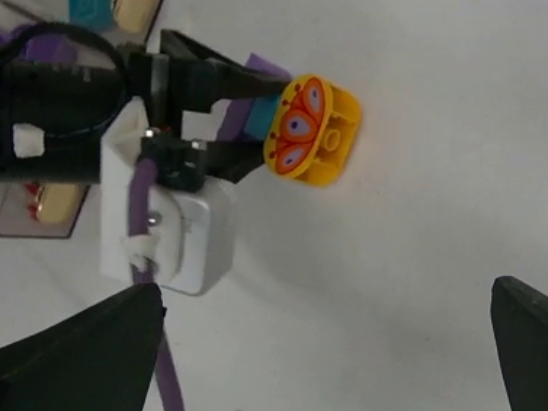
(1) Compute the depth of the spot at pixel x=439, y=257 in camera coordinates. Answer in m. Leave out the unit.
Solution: 0.324
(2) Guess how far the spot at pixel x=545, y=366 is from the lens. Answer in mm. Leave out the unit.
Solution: 104
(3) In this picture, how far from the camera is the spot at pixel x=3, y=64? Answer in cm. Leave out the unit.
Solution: 26.0
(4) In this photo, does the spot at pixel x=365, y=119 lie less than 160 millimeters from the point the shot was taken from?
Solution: nope
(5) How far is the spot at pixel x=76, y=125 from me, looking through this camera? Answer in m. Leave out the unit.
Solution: 0.265
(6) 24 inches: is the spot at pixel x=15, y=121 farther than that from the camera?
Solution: nope
